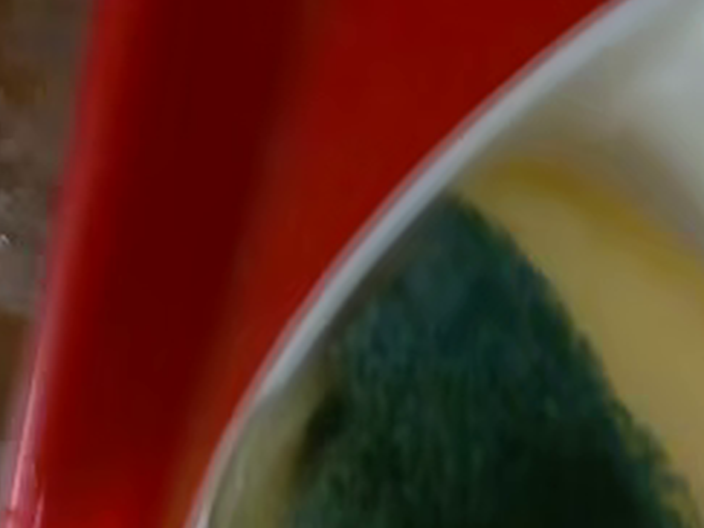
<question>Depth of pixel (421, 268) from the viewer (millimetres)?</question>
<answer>Roughly 93 mm from the viewpoint.</answer>
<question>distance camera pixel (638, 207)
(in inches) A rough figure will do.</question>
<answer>It's about 4 in away.</answer>
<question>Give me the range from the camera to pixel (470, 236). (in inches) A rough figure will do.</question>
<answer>4 in or so.</answer>
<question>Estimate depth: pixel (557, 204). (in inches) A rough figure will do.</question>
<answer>Looks like 4 in.</answer>
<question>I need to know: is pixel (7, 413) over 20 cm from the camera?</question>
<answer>no</answer>
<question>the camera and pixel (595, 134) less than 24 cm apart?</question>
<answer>yes</answer>
